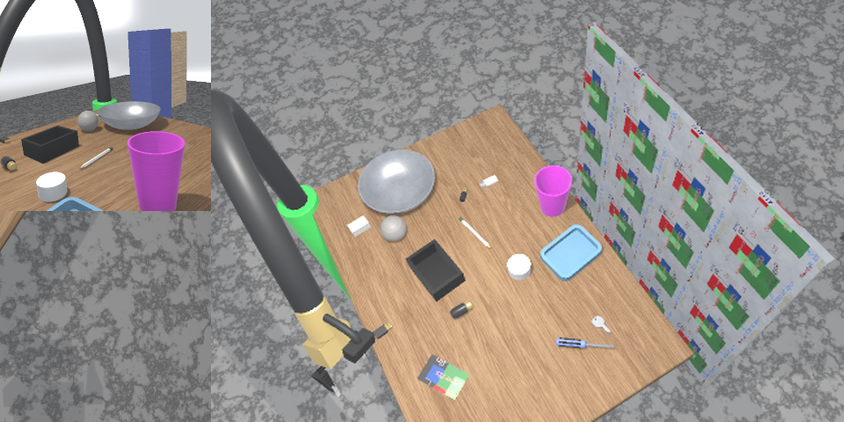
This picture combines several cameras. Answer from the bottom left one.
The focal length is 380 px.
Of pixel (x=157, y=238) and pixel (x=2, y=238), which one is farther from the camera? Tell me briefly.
Farther: pixel (x=157, y=238)

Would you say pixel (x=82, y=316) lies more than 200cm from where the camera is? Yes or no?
no

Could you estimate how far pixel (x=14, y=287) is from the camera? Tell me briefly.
93.1cm, roughly.

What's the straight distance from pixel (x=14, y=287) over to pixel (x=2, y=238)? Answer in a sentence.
It's about 82.1cm.

